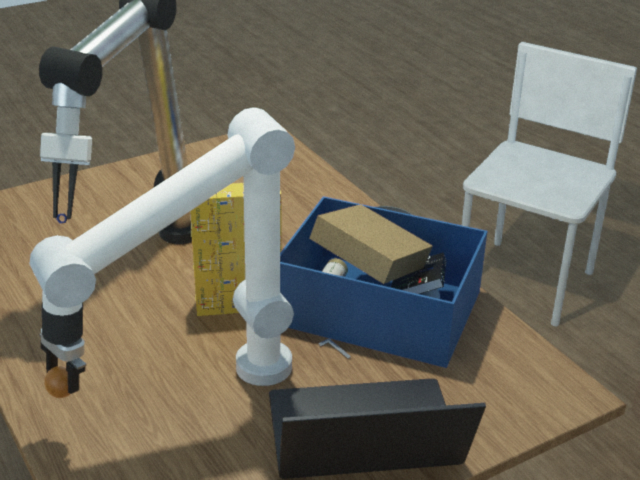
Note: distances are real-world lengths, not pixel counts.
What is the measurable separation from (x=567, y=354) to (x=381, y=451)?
1.805m

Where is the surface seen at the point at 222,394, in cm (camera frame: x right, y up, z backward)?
(-20.0, -31.7, -206.5)

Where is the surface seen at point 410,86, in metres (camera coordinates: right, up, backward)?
(0.477, 0.809, -5.311)

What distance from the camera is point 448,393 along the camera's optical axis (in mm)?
2079

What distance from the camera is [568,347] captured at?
3507 millimetres

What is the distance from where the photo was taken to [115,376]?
210.6cm

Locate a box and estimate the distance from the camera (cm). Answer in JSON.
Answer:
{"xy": [371, 243], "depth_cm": 214.9}

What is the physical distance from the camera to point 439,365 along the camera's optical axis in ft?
7.054

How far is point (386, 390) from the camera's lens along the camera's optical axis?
206.6 centimetres

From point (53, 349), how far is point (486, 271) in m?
2.346

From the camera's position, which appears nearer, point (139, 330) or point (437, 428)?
point (437, 428)

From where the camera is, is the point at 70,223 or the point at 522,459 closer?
the point at 522,459

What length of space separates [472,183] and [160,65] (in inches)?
62.25

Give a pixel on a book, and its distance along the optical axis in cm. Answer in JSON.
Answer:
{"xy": [424, 276], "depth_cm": 222.1}

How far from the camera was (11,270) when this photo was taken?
242.2 cm

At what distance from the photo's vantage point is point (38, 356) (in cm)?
215.6

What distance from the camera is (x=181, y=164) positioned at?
2424mm

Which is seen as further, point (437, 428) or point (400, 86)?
point (400, 86)

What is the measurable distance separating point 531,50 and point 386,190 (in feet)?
3.407
